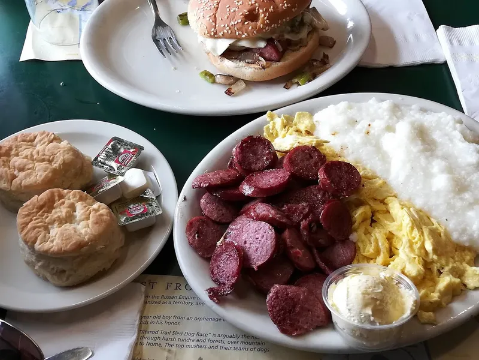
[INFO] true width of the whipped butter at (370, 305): 5 centimeters
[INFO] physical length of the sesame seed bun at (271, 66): 10 centimeters
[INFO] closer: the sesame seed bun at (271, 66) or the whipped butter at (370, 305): The whipped butter
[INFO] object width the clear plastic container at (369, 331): 6 centimeters
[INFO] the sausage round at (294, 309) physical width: 4 centimeters
